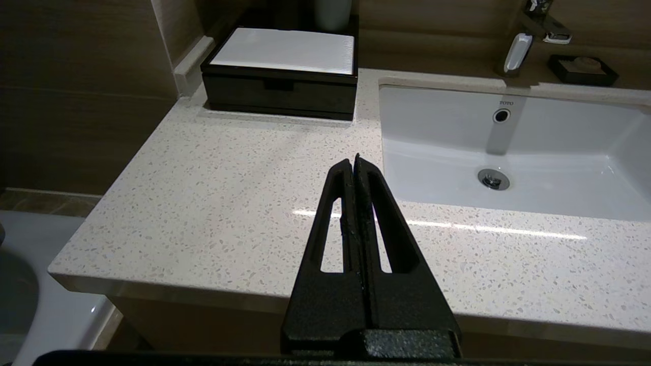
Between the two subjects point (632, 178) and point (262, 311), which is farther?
point (632, 178)

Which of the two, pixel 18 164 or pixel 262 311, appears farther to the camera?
pixel 18 164

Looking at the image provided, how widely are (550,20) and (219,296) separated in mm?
632

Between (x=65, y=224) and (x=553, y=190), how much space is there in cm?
93.1

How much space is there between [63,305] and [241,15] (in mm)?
569

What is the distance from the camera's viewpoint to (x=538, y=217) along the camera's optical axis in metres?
0.374

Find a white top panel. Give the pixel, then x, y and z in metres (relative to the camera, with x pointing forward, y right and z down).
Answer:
[284,51], at (0.496, -0.062, -0.204)

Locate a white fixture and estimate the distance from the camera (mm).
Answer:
(56, 315), 509 mm

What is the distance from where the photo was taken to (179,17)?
0.499 meters

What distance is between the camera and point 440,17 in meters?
0.631

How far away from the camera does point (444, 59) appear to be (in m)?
0.652

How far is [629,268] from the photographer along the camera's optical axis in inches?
13.06

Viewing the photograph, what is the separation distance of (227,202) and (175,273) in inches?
3.75

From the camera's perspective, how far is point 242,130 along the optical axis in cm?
46.9

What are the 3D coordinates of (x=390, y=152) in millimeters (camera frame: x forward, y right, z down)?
(669, 131, -71)

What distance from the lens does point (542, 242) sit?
13.78 inches

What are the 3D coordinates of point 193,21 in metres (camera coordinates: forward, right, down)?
(0.546, -0.217, -0.274)

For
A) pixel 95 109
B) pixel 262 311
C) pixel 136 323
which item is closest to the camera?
pixel 262 311

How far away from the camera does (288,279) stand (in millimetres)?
311
